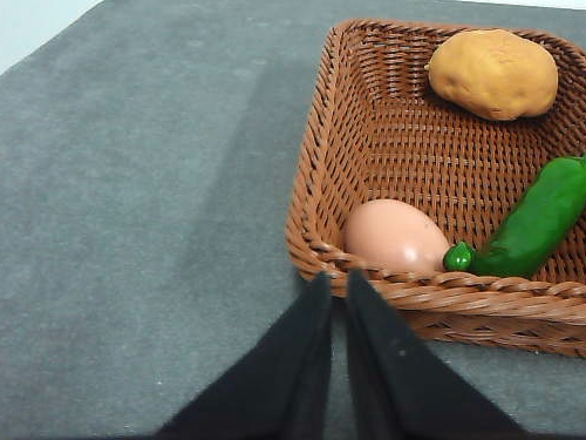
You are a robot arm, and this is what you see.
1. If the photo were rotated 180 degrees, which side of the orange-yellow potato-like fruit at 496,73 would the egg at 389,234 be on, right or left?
right
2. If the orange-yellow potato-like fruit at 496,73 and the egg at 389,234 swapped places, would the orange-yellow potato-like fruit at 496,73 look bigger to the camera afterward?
yes
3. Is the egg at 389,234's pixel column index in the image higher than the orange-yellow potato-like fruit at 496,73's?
no
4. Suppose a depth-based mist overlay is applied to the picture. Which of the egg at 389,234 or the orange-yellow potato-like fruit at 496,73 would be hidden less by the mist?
the egg
